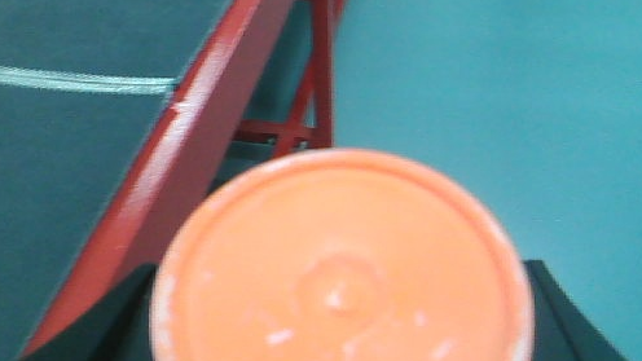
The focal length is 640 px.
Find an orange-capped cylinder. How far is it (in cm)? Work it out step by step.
Position in the image: (339, 299)
Opposite edges: (152, 304), (531, 304)
Size in the image = 531 - 152 = 379 px
Actual size: about 5.4 cm
Depth = focal length * actual size / size in the image = 640 * 5.4 / 379 = 9.1 cm
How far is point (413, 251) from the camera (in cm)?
9.9
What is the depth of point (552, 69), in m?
1.913
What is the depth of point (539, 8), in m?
2.158
